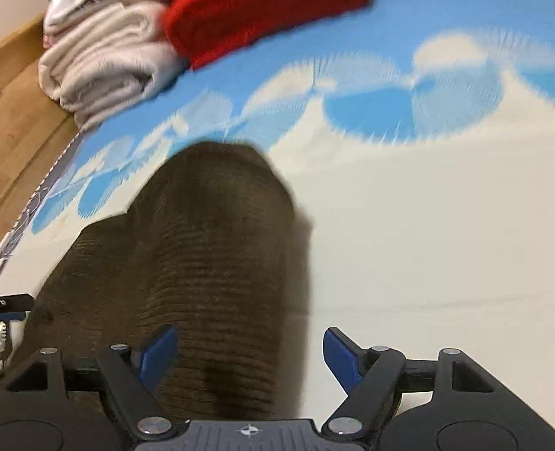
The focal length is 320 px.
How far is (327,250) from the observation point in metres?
0.286

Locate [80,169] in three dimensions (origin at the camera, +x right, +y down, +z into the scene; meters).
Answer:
(-0.576, -0.180, 0.823)

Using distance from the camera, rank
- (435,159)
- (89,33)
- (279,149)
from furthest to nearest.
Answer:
(89,33) → (279,149) → (435,159)

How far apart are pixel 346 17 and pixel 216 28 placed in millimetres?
351

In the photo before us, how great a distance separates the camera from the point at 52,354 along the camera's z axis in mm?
70

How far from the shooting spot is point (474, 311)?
19.6 cm

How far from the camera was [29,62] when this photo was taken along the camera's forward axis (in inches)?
35.25

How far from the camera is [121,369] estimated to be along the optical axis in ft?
0.240

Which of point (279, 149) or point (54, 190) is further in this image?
point (54, 190)

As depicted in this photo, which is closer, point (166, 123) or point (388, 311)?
point (388, 311)

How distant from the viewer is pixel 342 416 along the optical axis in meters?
0.059

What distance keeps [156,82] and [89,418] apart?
1004 millimetres

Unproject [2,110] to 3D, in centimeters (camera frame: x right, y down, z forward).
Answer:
(-100.4, -47.1, 82.4)

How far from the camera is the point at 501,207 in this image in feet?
0.770

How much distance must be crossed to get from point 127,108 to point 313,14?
67.4 cm

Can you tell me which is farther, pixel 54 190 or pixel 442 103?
pixel 54 190

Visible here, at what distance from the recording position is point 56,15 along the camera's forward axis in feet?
2.462

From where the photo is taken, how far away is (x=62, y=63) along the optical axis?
0.901 metres

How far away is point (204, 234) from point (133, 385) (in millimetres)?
134

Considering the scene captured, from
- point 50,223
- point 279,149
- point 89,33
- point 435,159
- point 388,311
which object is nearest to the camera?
point 388,311

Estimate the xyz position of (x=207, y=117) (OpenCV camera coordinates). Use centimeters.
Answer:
(-13.2, -21.2, 59.8)

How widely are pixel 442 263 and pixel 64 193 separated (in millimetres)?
917

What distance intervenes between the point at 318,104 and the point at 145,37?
70.9 centimetres
